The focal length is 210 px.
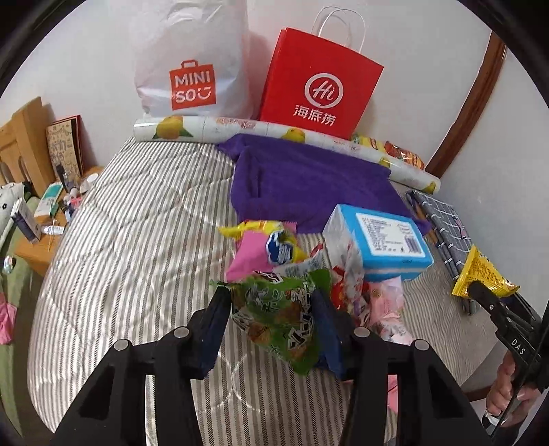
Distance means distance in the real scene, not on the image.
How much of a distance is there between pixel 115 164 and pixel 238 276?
329 mm

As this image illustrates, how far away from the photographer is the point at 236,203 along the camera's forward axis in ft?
0.809

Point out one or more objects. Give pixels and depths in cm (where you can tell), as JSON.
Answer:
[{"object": "white plastic bag", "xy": [192, 69], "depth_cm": 27.4}, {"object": "lemon-printed roll", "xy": [275, 130], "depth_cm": 38.0}, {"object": "cluttered bedside table", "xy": [45, 220]}, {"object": "pink pack", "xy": [254, 254], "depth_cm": 17.8}, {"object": "striped bed", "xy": [137, 257], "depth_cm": 20.6}, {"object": "yellow-and-blue bag", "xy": [281, 247], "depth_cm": 18.9}]

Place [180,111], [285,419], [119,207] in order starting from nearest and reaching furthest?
[285,419]
[119,207]
[180,111]

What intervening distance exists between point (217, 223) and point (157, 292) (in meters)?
0.119

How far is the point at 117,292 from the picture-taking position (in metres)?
0.174

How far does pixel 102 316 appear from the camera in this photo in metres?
0.152

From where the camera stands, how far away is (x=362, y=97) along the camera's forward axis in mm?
363

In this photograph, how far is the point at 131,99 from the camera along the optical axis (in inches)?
15.22

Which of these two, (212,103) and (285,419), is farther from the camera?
(212,103)

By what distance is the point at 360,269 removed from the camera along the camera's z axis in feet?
0.548

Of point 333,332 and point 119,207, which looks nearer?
point 333,332

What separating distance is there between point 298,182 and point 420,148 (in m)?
0.611

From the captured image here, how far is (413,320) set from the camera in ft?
0.782

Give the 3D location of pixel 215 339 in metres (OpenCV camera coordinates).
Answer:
(-0.024, 0.043, 0.081)

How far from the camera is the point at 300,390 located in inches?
6.40

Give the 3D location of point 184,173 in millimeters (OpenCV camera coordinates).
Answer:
(-143, -106, 314)

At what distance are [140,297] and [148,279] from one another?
24 mm
